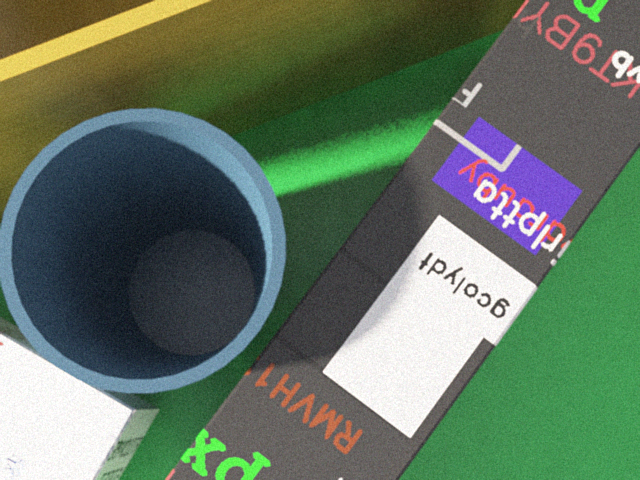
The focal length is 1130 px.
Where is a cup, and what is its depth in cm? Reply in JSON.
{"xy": [141, 250], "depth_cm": 35.4}
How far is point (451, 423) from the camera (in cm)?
35.4
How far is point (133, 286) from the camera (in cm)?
35.6
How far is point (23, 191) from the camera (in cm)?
25.7
